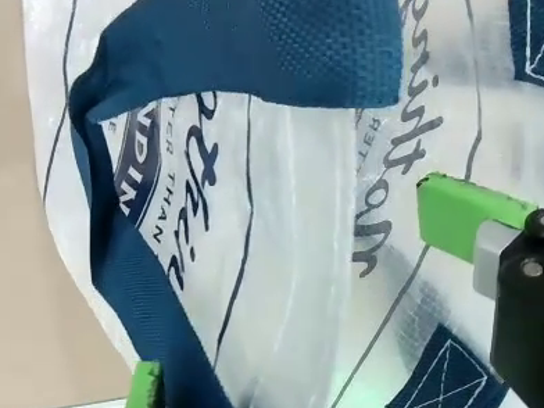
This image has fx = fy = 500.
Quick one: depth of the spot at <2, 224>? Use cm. about 32.5 centimeters
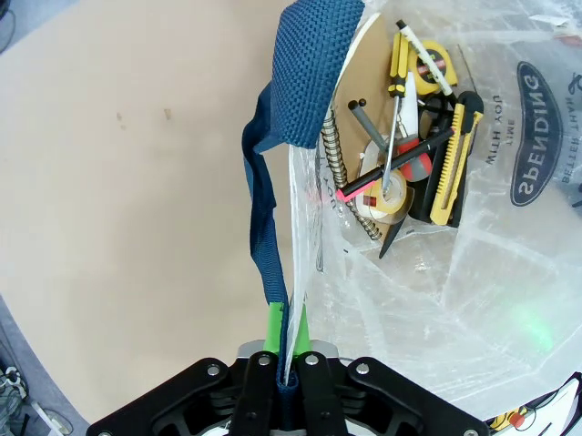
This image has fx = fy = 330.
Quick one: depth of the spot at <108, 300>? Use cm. about 37.1 centimeters
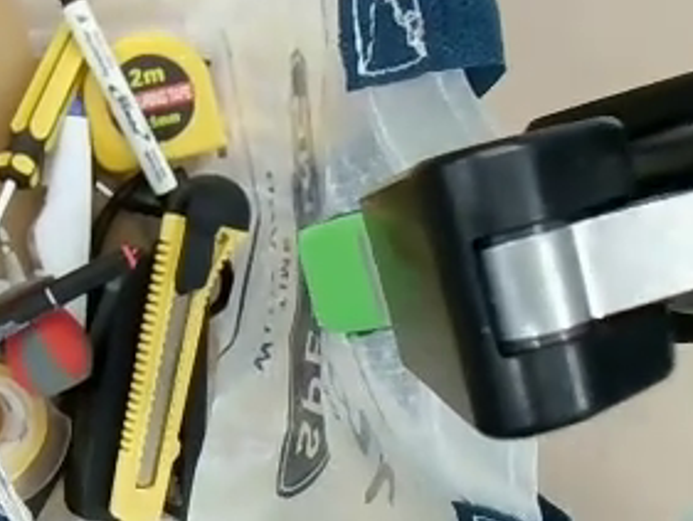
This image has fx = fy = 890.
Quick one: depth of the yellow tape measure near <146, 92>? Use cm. about 38.1 centimeters
